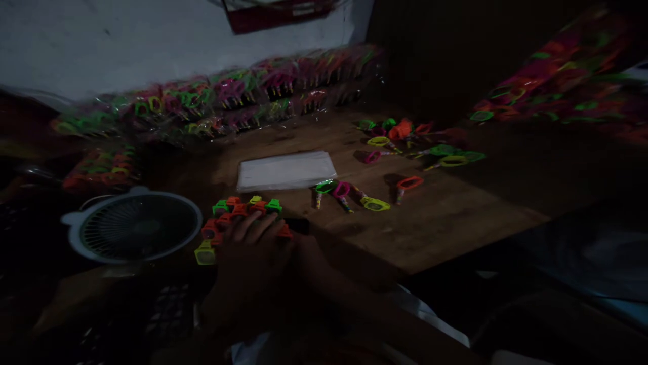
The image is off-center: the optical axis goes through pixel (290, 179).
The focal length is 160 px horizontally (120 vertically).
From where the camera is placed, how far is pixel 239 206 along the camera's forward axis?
0.965ft

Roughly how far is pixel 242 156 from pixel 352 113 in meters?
0.49

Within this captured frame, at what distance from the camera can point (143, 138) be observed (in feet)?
1.75

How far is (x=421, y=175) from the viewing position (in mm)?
413

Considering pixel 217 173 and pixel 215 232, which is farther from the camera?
pixel 217 173

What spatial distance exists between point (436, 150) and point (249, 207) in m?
0.51

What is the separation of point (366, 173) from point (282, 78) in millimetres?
479

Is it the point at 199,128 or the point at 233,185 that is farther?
the point at 199,128

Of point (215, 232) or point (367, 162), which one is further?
point (367, 162)

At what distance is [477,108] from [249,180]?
77.7cm

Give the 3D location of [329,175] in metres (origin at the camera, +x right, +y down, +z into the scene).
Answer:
(0.109, -0.016, 0.435)

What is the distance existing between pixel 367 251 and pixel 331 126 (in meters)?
0.54

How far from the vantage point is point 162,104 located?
18.30 inches

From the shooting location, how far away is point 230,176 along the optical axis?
0.50 m

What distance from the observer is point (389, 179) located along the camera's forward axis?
416 millimetres

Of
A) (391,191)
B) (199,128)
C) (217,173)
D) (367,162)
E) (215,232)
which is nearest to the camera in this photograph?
(215,232)

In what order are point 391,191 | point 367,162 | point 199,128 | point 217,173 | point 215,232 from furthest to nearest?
point 199,128, point 217,173, point 367,162, point 391,191, point 215,232

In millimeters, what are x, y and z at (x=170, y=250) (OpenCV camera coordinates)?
(-260, 204, 343)

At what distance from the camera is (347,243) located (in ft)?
1.07

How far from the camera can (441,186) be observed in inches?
15.25

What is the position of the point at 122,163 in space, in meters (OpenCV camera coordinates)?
(-0.476, -0.063, 0.449)

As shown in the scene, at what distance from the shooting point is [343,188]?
406 millimetres

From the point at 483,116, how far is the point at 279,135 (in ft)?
2.18
